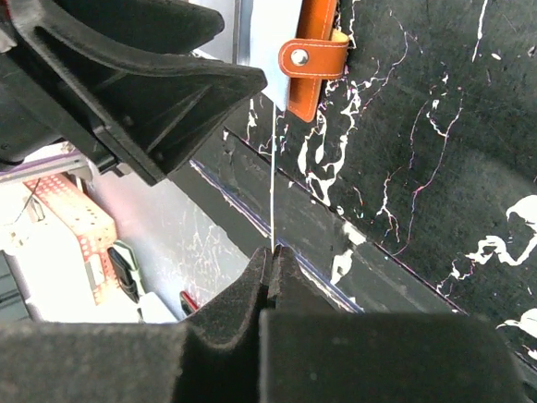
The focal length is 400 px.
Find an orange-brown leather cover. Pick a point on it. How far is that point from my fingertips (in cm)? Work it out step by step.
Where the fingertips would meet: pixel (273, 254), depth ≈ 14.9 cm
Orange-brown leather cover: pixel (319, 4), depth ≈ 23.1 cm
Ahead = object depth − fingertip depth = 23.1 − 14.9 = 8.2 cm
Right of the fingertips ≈ 2.2 cm
Down from the fingertips ≈ -13.5 cm
Distance = √(ahead² + right² + down²) = √(8.2² + 2.2² + (-13.5)²) = 15.9 cm
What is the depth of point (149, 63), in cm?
17.1
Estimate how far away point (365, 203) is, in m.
0.267
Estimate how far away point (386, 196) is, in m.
0.251
